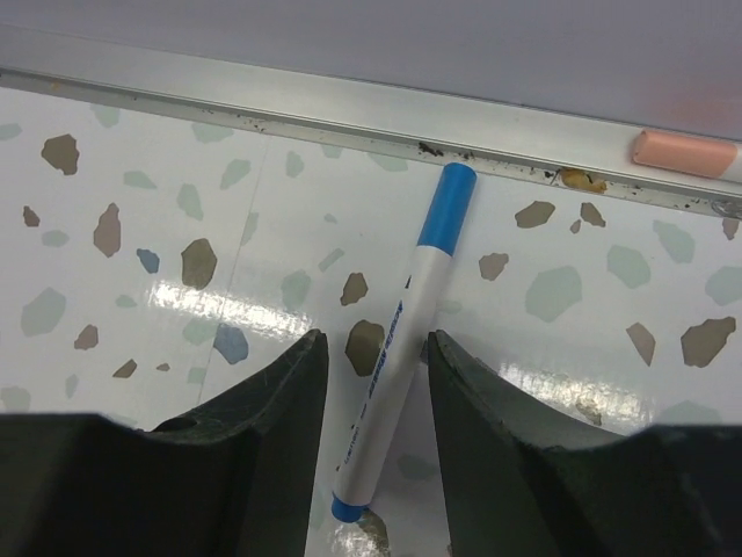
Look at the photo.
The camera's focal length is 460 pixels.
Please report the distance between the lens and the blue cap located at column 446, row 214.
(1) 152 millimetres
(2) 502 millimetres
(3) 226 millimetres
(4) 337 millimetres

1

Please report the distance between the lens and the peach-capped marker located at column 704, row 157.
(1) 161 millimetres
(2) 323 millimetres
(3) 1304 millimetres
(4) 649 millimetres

1

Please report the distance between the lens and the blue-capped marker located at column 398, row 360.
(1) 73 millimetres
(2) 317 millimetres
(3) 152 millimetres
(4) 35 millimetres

3

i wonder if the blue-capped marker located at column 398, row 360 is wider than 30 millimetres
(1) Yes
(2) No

2

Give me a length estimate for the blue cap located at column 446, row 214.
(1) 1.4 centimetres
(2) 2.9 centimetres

2

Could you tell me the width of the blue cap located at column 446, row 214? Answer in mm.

12 millimetres.

